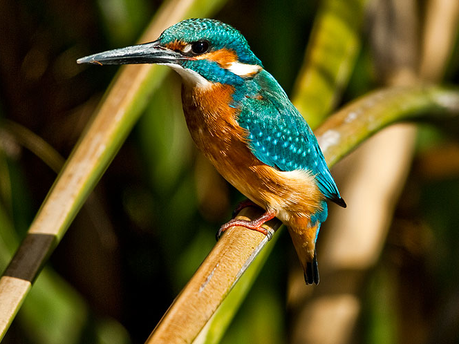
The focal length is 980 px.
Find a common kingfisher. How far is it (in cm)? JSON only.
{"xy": [245, 128], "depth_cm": 41.8}
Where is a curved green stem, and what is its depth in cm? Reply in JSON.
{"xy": [457, 119], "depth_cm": 45.4}
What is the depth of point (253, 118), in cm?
41.7
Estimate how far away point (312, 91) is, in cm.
42.2
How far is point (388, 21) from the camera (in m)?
0.595
